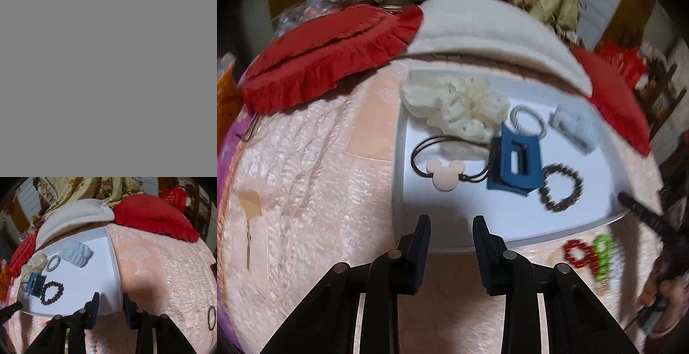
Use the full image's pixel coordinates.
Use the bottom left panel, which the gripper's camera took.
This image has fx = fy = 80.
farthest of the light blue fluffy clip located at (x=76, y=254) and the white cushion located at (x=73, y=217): white cushion
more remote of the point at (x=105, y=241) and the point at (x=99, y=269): point at (x=105, y=241)
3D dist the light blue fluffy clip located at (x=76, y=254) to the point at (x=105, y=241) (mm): 91
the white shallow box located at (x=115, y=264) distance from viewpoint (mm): 151
